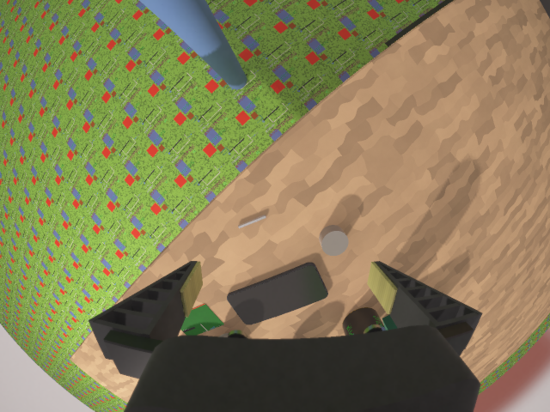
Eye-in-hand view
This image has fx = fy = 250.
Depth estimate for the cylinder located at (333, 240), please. 31.7 centimetres
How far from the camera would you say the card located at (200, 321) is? 38.4 centimetres
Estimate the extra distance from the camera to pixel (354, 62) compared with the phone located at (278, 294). 65.9 centimetres
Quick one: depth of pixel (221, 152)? 114.6 centimetres
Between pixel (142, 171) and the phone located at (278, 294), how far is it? 112.0 centimetres
